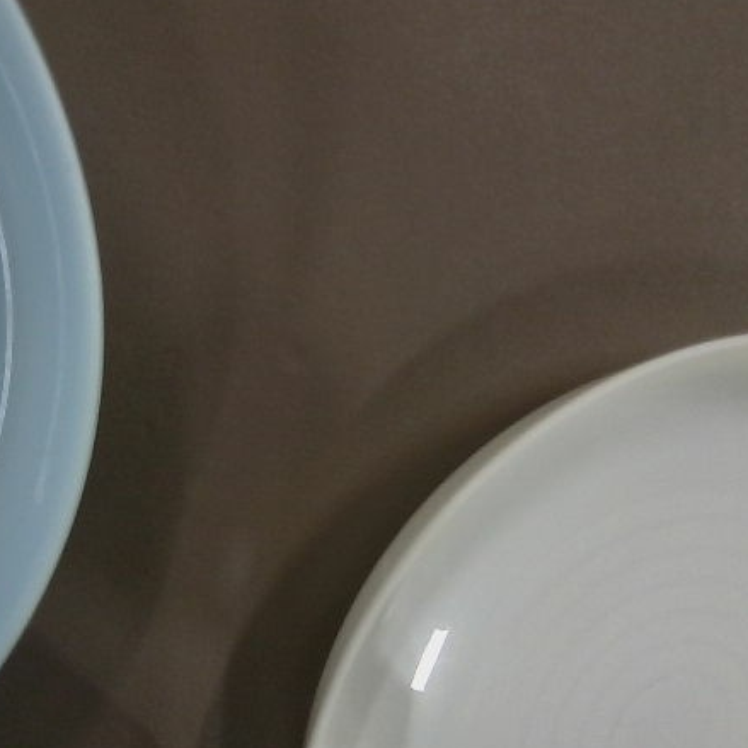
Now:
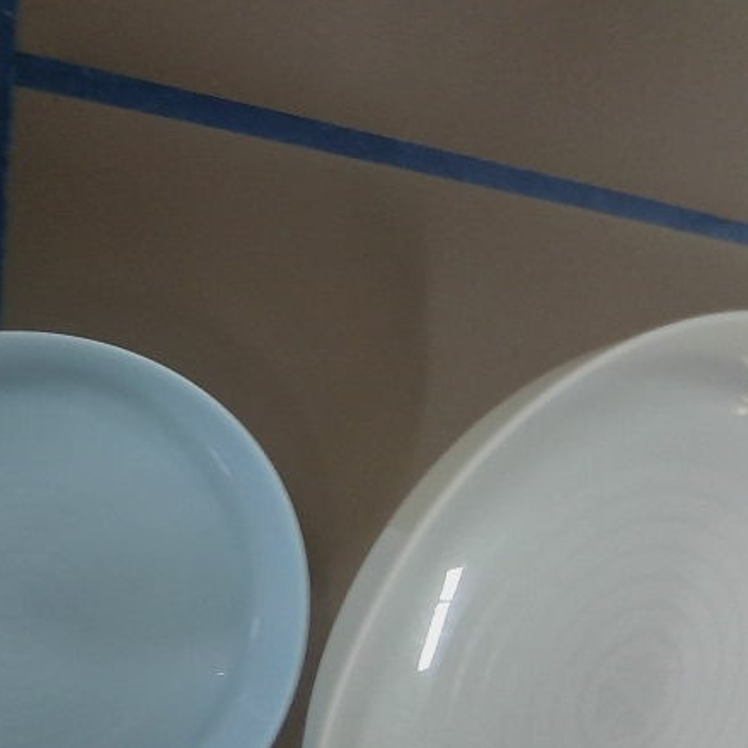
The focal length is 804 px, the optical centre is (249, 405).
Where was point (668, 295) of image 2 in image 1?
out of view
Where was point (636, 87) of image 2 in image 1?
out of view
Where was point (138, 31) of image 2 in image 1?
out of view
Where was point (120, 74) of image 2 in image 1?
out of view
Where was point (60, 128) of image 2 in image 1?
out of view
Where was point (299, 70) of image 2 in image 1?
out of view
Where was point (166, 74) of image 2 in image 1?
out of view
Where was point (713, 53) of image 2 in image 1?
out of view
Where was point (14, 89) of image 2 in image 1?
out of view
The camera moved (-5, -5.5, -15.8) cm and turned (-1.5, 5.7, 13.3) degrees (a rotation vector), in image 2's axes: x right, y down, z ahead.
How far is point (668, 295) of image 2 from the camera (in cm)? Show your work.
In image 1: out of view, so can't triangulate
Depth ≈ 34.2 cm
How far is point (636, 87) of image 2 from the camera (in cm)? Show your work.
In image 1: out of view, so can't triangulate
Depth ≈ 32.2 cm
